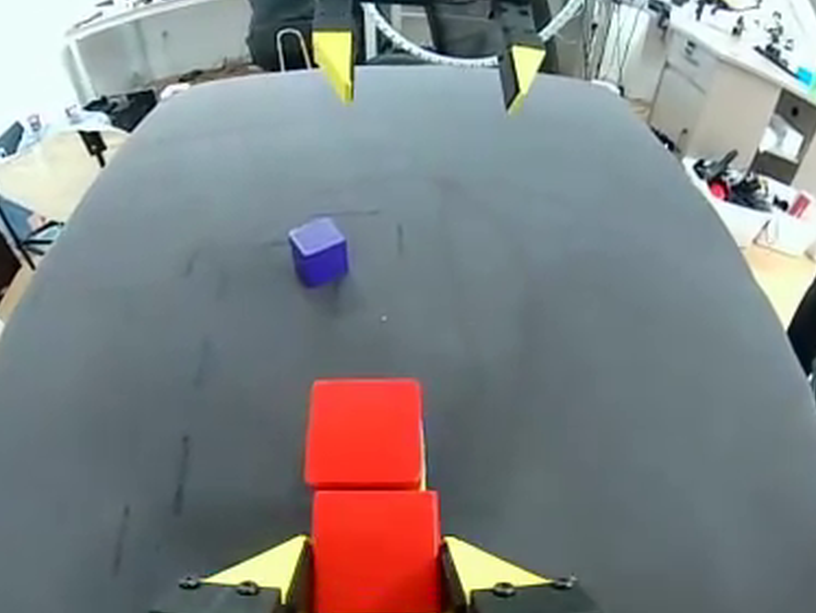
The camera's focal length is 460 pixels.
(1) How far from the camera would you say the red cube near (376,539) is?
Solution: Approx. 10.2cm
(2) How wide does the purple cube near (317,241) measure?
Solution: Approx. 3.6cm
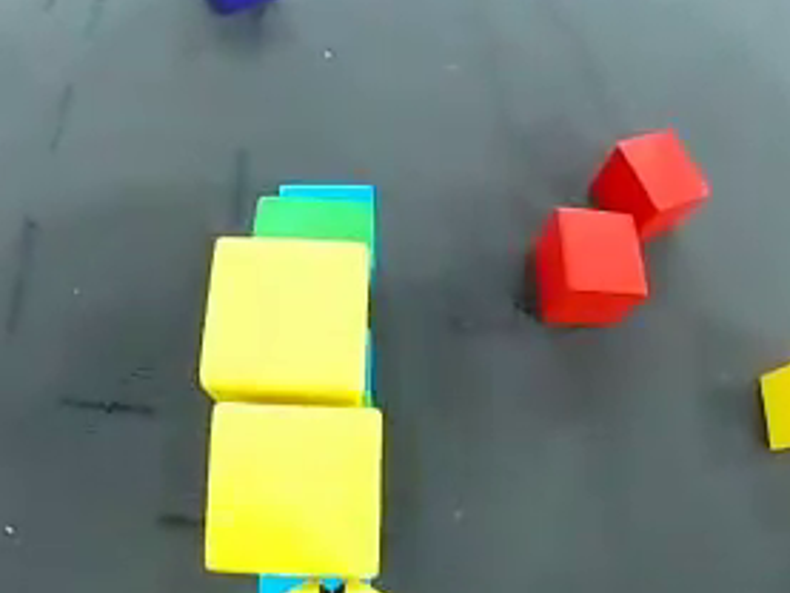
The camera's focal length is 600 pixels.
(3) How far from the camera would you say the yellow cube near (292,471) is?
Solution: Approx. 10.3cm
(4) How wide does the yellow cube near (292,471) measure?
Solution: Approx. 3.0cm
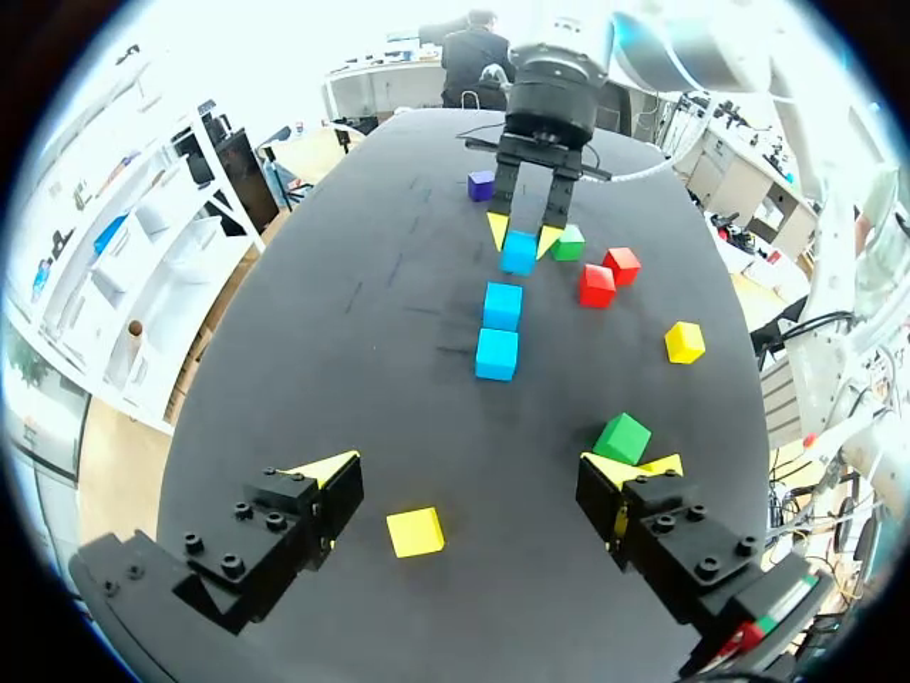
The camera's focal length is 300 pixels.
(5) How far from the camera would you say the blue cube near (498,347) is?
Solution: Approx. 22.8cm
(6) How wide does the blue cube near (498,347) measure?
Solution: Approx. 3.1cm
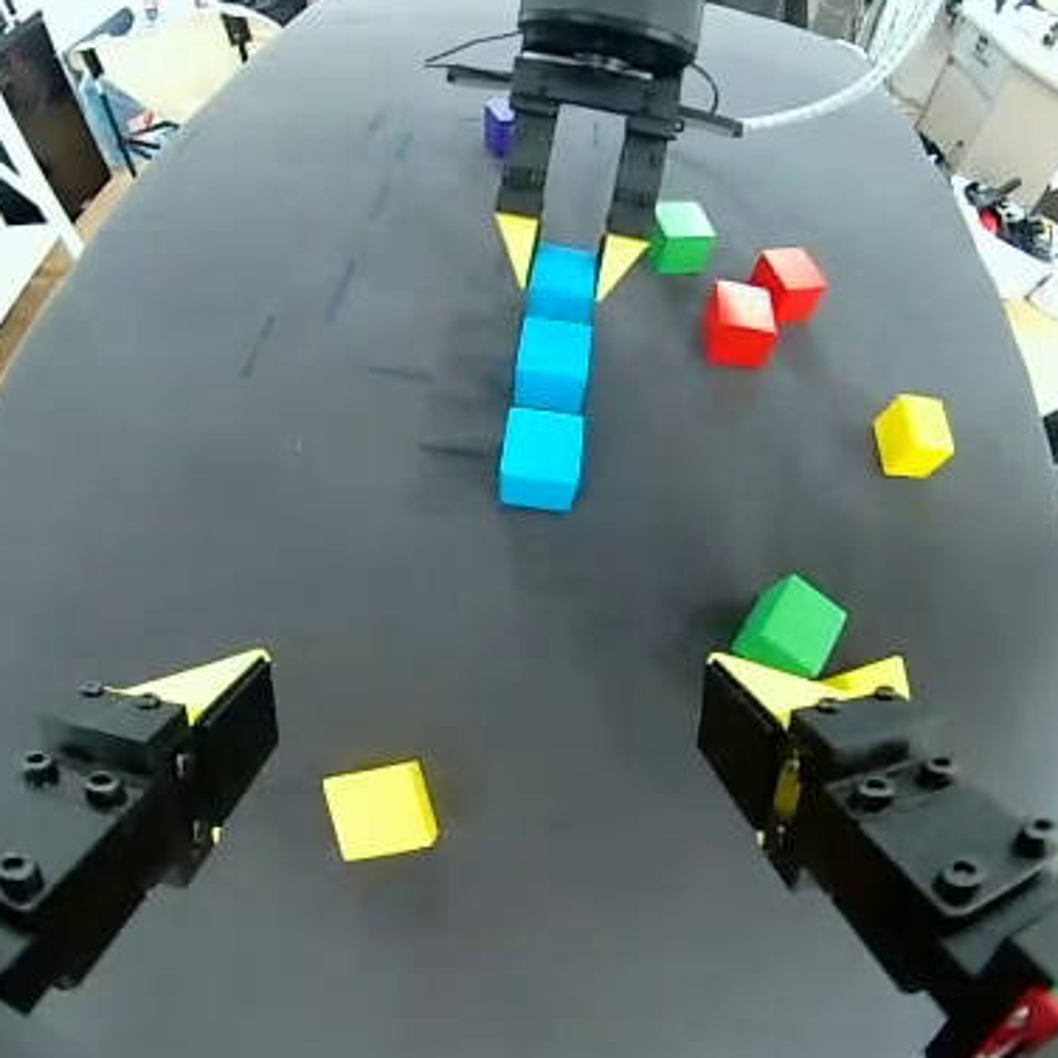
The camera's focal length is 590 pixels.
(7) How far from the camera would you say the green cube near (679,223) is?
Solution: Approx. 29.2cm
